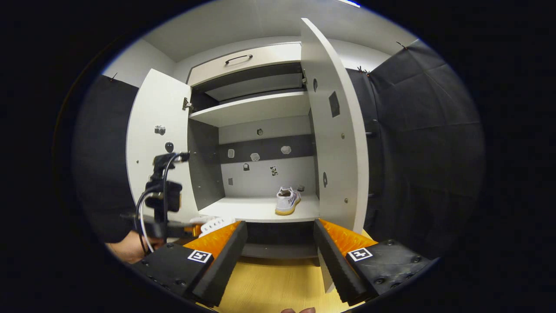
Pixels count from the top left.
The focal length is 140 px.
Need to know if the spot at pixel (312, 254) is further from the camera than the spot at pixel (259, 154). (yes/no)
No
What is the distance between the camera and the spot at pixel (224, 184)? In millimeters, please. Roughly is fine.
732 mm
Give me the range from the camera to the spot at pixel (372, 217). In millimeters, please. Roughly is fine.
877 mm
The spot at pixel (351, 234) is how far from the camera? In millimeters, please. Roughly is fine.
93 mm
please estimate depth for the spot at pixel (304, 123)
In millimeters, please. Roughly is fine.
676 mm
